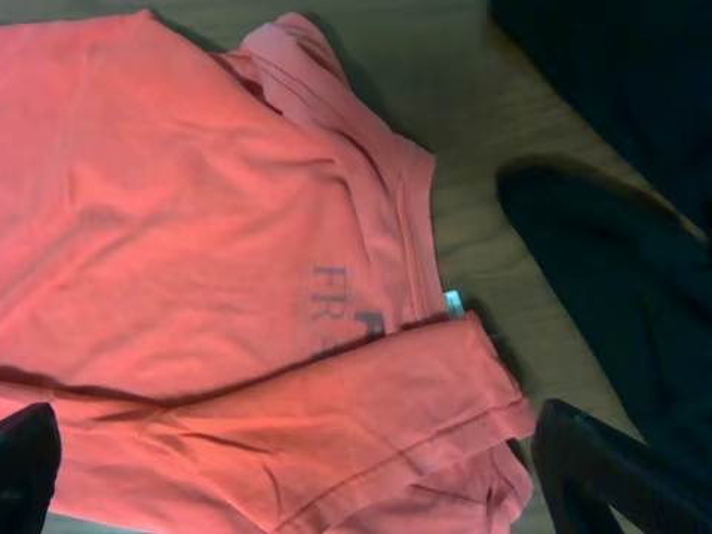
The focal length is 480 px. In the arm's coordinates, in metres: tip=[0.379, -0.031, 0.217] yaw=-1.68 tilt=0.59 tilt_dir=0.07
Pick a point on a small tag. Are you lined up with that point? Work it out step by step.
Small tag: at (453, 298)
Where the gripper would land: (334, 371)
Gap right in the picture ≈ 0.078 m
Gap up in the picture ≈ 0.047 m
Picture right, in the arm's axes = (cos(yaw), sin(yaw)) = (cos(-1.68), sin(-1.68)) = (-0.109, -0.994)
Picture up, in the arm's axes = (-sin(yaw), cos(yaw)) = (0.994, -0.109)
Move = gap right · picture right + gap up · picture up = 0.078 · (-0.109, -0.994) + 0.047 · (0.994, -0.109) = (0.038, -0.083) m
Goal = tip + move = (0.379, -0.031) + (0.038, -0.083) = (0.417, -0.114) m
Distance to move = √(0.038² + (-0.083)²) = 0.091 m
Lined up (within 0.02 m)? 0.091 ≥ 0.02, so no
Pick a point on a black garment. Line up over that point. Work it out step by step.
Black garment: at (671, 316)
Where the gripper would land: (334, 371)
Gap right in the picture ≈ 0.196 m
Gap up in the picture ≈ 0.035 m
Picture right, in the arm's axes = (cos(yaw), sin(yaw)) = (cos(-1.68), sin(-1.68)) = (-0.109, -0.994)
Picture up, in the arm's axes = (-sin(yaw), cos(yaw)) = (0.994, -0.109)
Move = gap right · picture right + gap up · picture up = 0.196 · (-0.109, -0.994) + 0.035 · (0.994, -0.109) = (0.013, -0.199) m
Goal = tip + move = (0.379, -0.031) + (0.013, -0.199) = (0.392, -0.230) m
Distance to move = √(0.013² + (-0.199)²) = 0.199 m
Lined up before moving (within 0.02 m)? 0.199 ≥ 0.02, so no
